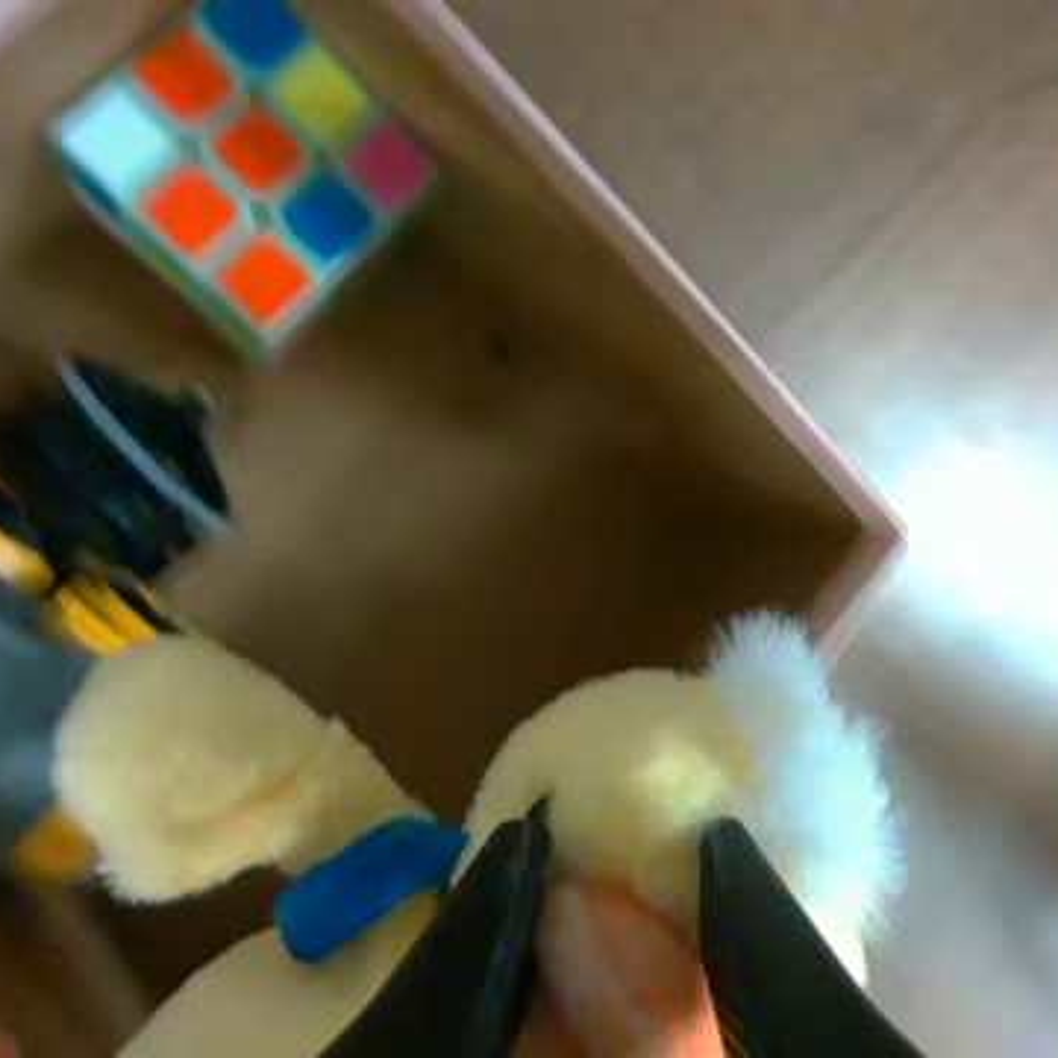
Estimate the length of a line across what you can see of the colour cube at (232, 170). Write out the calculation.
True size ≈ 5.8 cm
Opposite edges: (147, 256), (340, 63)
Size in pixels = sqrt((340 - 147)^2 + (256 - 63)^2) = 273 px
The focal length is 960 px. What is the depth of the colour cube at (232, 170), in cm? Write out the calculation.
Depth = focal length * true size / size in pixels = 960 * 5.8 / 273 = 20.4 cm
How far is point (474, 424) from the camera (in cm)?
27.3
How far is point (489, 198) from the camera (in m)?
0.212
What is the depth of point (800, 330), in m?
0.314
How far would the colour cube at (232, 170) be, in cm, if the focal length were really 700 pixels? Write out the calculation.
Depth = focal length * true size / size in pixels = 700 * 5.8 / 273 = 14.9 cm
